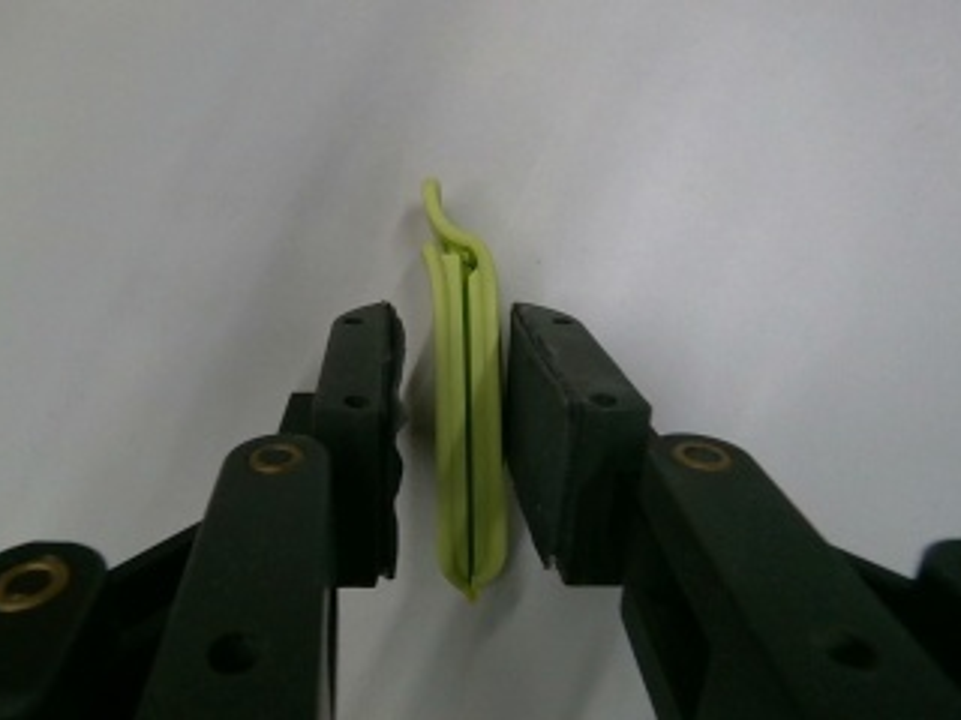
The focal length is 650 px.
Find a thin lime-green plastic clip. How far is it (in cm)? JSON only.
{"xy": [463, 418], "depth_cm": 9.6}
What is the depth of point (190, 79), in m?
0.130
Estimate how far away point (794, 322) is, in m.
0.110
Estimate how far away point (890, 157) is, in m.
0.112
